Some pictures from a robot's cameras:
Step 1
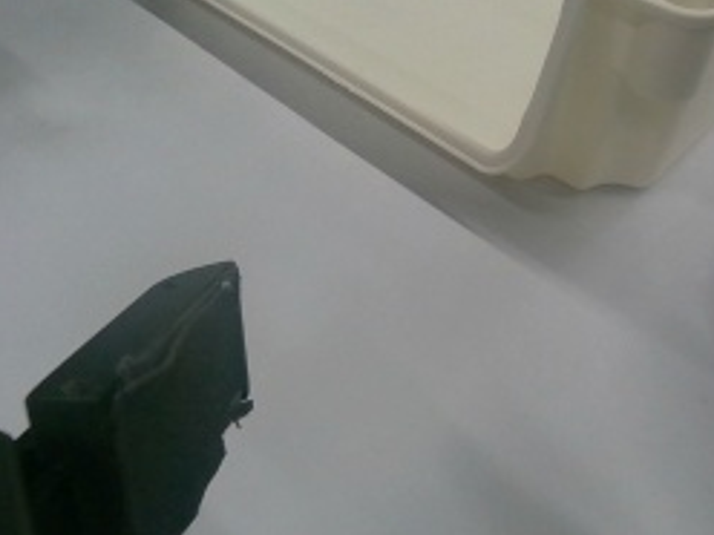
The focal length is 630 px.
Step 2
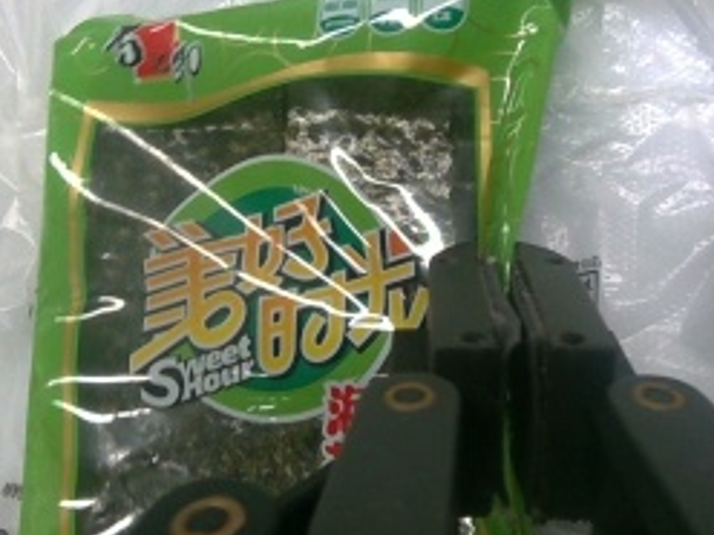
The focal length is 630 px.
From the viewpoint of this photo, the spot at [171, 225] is 0.119 m away.
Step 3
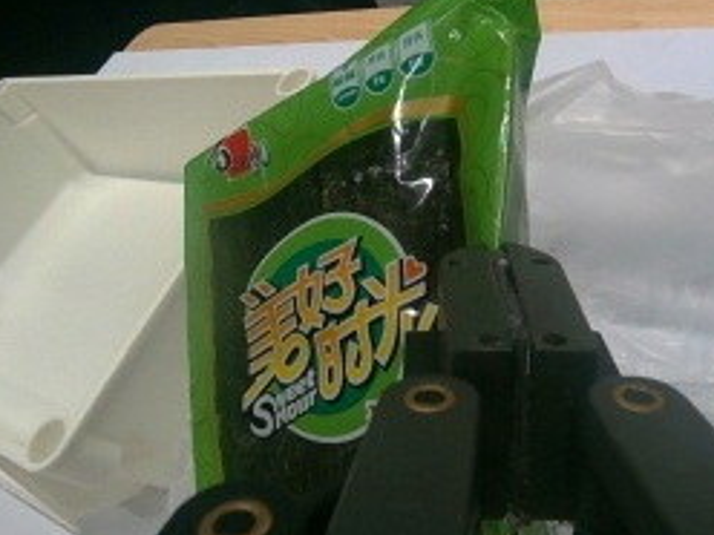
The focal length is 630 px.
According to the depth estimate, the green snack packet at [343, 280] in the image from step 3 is 0.142 m from the camera.
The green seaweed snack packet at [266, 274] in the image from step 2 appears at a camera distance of 0.110 m.
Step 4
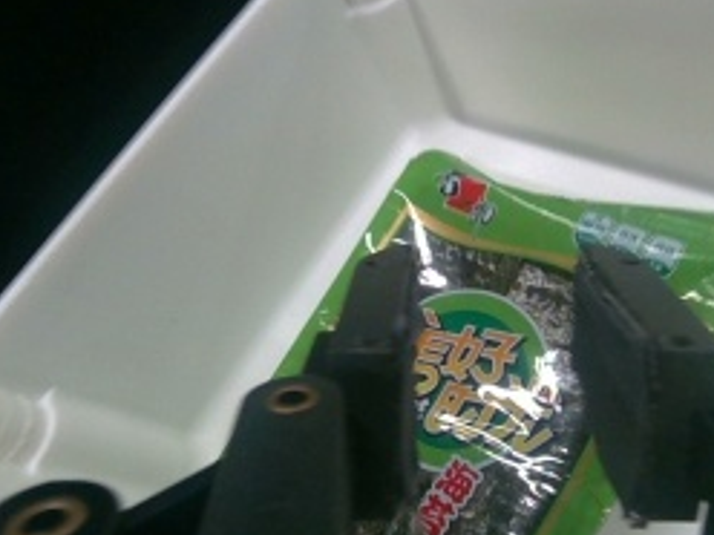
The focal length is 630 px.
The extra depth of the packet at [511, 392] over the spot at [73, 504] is 0.091 m.
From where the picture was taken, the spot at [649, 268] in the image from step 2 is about 0.109 m away.
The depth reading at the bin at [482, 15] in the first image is 0.278 m.
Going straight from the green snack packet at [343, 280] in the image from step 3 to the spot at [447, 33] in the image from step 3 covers 0.057 m.
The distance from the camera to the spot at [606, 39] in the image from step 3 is 0.330 m.
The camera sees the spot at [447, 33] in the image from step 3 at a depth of 0.126 m.
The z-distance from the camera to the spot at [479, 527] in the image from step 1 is 0.147 m.
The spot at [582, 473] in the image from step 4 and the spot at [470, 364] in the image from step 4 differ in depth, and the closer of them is the spot at [582, 473] in the image from step 4.
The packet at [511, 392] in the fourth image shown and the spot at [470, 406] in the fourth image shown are 0.011 m apart.
